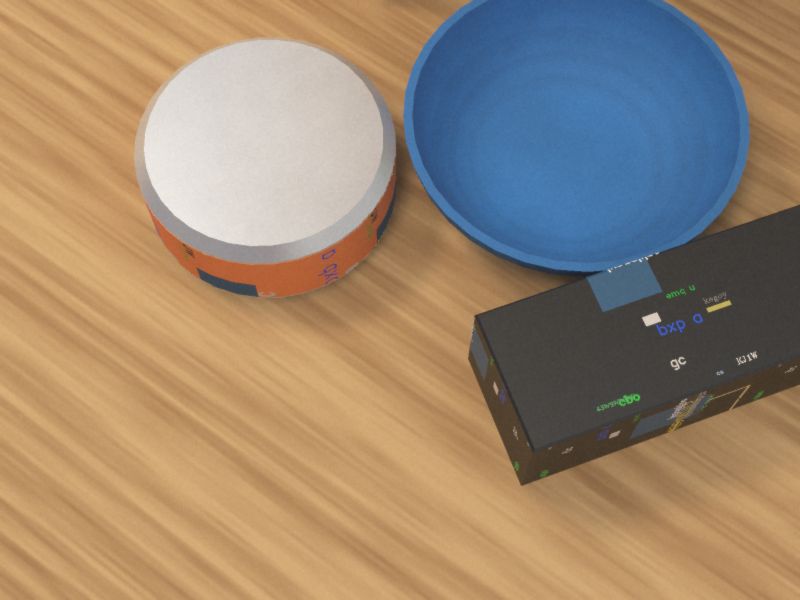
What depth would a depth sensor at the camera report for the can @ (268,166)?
The depth of the can @ (268,166) is 0.382 m.
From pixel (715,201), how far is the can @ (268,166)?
A string stretched from pixel (715,201) to the can @ (268,166) would measure 0.143 m.
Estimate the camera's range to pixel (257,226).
From the lens, pixel (257,226) is about 0.373 m away.
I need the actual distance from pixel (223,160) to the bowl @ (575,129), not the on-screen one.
A string stretched from pixel (223,160) to the bowl @ (575,129) would measure 0.126 m.
